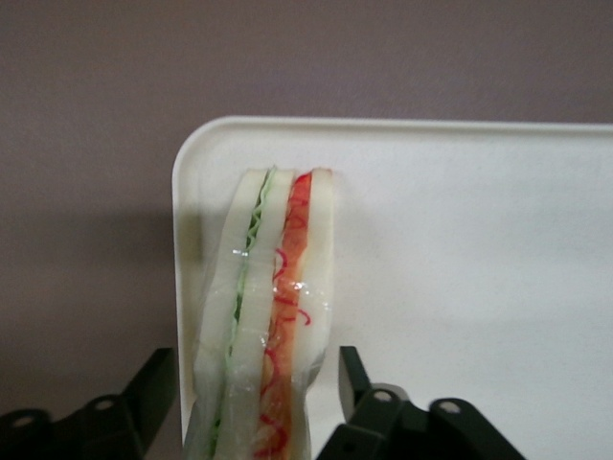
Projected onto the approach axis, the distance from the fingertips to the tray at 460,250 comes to 5.6cm.
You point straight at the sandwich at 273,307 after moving 0.2cm to the left and 2.6cm up.
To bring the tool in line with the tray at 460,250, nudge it right.
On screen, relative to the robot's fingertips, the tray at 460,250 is higher.
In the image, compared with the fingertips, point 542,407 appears lower.
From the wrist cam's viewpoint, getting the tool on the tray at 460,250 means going up.
